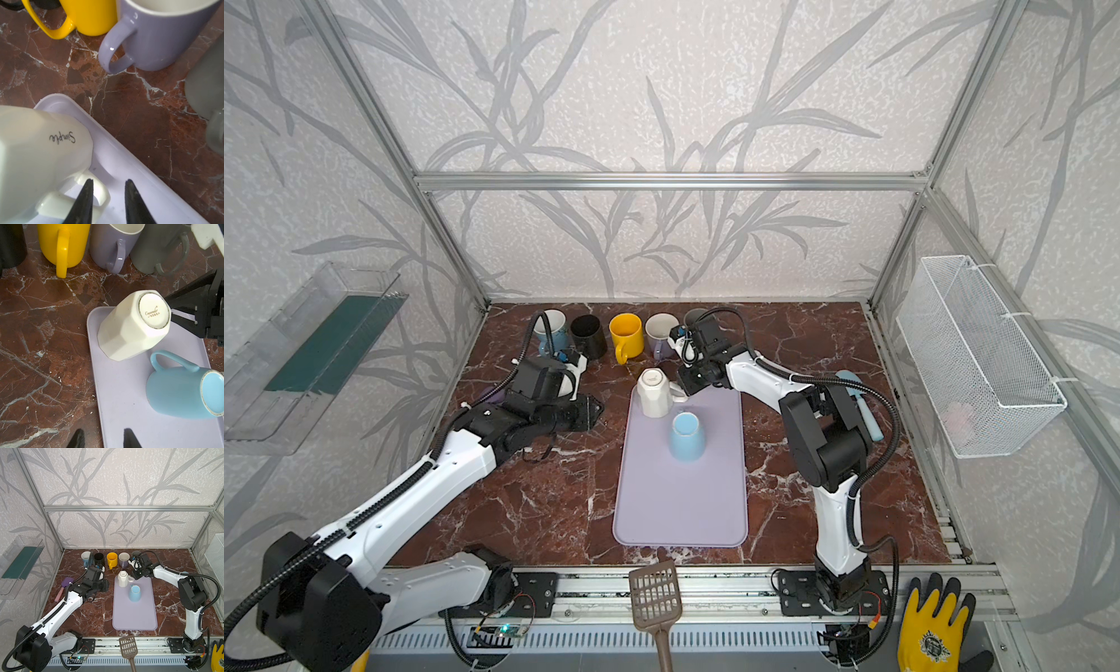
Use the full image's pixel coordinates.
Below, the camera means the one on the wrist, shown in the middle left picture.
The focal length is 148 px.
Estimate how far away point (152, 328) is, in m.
0.179
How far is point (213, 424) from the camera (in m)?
0.319
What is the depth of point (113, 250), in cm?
25.9
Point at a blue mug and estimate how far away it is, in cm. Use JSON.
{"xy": [178, 393], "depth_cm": 21.9}
